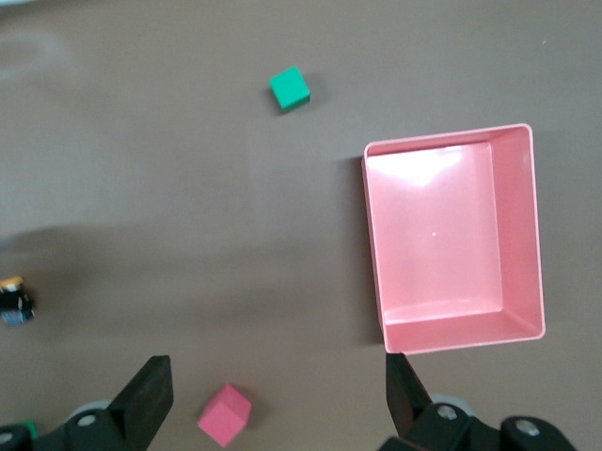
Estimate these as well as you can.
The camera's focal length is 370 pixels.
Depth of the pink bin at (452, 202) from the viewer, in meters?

0.625

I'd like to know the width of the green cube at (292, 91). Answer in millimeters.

52

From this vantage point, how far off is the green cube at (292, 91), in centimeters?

57.7

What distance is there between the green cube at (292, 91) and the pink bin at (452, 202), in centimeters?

32.9

